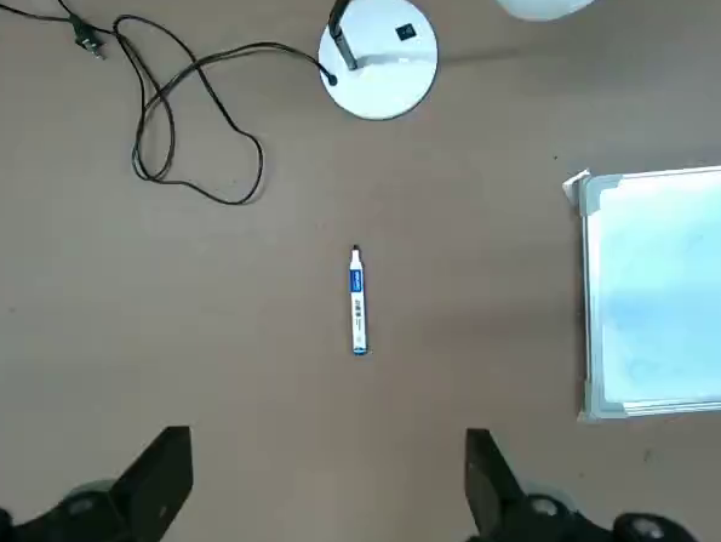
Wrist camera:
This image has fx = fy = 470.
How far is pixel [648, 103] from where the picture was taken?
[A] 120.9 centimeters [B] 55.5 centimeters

B

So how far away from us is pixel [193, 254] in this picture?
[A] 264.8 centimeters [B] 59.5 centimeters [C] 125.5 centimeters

B

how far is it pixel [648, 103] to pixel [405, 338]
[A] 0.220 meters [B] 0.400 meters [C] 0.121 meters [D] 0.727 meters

B

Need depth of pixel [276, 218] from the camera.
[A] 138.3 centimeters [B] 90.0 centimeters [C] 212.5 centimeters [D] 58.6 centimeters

D

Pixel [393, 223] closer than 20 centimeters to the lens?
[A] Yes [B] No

B

